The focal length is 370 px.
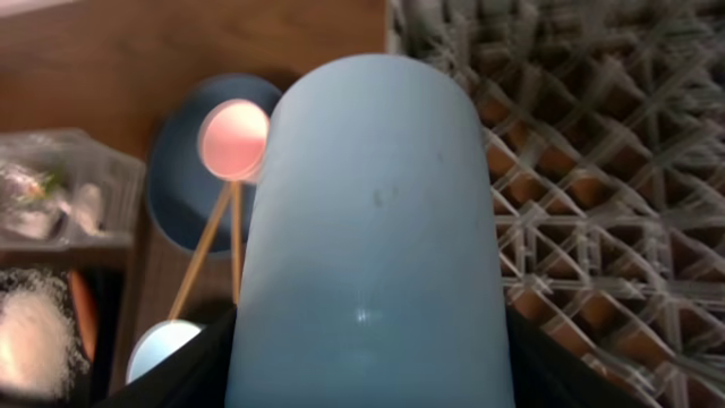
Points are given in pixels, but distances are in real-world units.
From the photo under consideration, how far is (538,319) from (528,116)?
18.4 cm

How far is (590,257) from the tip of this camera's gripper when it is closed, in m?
0.29

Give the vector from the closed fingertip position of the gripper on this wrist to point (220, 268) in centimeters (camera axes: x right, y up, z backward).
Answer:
(-16.1, -4.2, -33.2)

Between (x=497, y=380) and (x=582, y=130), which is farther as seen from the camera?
(x=582, y=130)

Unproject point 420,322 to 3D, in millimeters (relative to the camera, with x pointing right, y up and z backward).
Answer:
(11, -22, -67)

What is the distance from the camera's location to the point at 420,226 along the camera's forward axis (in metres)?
0.07

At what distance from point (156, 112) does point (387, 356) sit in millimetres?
545

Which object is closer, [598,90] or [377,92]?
[377,92]

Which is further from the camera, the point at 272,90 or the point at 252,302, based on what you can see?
the point at 272,90

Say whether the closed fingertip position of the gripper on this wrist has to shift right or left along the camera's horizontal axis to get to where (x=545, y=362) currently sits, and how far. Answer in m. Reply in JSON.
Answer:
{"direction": "right", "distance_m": 0.037}

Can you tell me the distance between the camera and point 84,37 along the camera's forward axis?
0.58m

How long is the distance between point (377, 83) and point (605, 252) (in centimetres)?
30.3

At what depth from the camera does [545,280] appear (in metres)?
0.32

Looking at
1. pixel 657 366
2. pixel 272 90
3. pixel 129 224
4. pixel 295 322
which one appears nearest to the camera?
pixel 295 322

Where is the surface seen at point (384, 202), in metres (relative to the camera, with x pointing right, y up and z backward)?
(0.005, 0.000, -0.075)

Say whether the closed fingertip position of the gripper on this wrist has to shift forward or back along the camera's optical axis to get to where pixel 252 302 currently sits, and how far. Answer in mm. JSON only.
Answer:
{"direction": "back", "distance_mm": 17}

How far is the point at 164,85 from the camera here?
0.51 m

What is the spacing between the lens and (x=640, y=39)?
318 mm

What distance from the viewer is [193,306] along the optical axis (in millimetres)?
429

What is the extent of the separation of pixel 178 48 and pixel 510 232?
497 mm

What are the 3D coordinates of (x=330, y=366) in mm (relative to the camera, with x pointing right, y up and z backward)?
(-5, -28, -63)

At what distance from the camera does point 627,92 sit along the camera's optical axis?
318 mm

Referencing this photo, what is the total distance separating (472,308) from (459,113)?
4.9 centimetres

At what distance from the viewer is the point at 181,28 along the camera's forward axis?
0.52 metres

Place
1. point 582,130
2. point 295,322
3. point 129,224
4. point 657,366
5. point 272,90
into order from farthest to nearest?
point 129,224 → point 272,90 → point 582,130 → point 657,366 → point 295,322

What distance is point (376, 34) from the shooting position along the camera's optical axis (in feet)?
1.39

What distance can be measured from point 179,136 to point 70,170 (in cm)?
19.0
